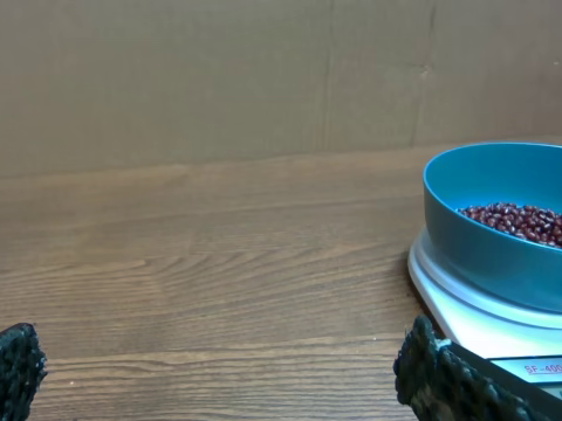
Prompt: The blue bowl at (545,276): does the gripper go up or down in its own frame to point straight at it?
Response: Down

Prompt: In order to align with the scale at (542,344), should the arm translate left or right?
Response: Right

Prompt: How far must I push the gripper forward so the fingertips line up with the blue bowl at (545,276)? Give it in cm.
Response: Roughly 11.7 centimetres

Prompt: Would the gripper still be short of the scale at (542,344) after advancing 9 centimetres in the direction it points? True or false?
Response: True

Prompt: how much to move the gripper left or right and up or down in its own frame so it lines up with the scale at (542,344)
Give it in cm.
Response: 21.4 centimetres to the right, then 12.1 centimetres down

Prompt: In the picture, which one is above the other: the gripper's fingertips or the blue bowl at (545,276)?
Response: The blue bowl at (545,276)

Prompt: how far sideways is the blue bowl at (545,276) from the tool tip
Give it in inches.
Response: 7.6 inches to the right

